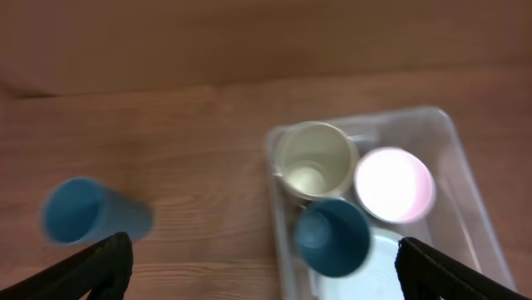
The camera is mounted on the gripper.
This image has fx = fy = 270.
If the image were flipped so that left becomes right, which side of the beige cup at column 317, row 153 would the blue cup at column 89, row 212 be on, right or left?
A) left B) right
B)
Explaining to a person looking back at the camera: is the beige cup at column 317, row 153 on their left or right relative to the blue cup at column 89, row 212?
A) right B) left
B)
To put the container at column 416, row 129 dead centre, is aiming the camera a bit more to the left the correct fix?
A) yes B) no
B)
